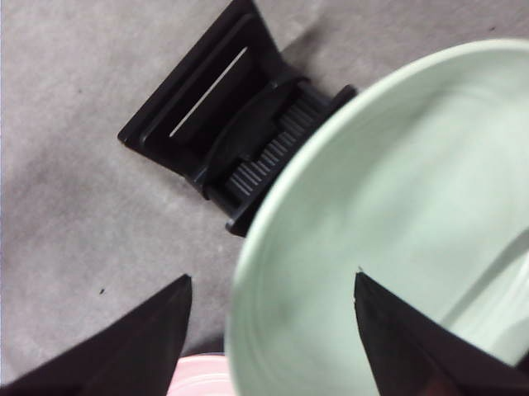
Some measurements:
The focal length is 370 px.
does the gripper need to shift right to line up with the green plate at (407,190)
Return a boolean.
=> true
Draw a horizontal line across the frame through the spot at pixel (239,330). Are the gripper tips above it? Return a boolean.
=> True.
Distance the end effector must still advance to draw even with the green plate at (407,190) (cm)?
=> 4.7cm in the pointing direction.
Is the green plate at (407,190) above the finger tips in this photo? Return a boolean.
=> True.
